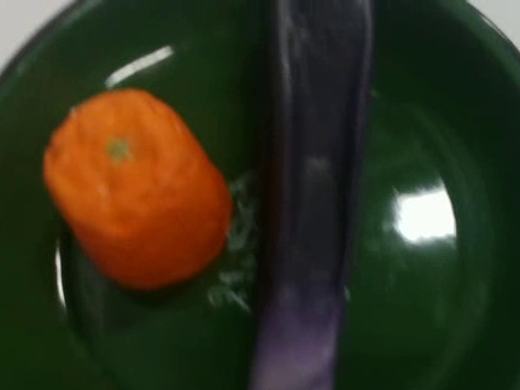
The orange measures 2.0 inches across.
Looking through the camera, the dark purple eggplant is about 9.5 inches away.
